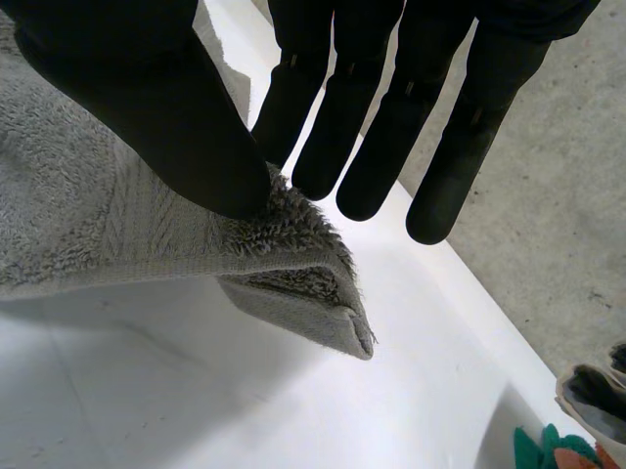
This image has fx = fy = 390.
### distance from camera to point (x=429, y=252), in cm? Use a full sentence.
The camera sees point (x=429, y=252) at a depth of 49.0cm.

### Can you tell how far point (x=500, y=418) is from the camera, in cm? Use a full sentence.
From the viewpoint of this photo, point (x=500, y=418) is 32.4cm away.

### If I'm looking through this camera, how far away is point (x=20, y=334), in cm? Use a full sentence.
Point (x=20, y=334) is at a depth of 13.1cm.

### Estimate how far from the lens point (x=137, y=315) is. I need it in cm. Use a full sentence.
In this image, the depth of point (x=137, y=315) is roughly 16.4cm.

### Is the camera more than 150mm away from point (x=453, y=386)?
Yes

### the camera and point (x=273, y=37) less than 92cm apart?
Yes

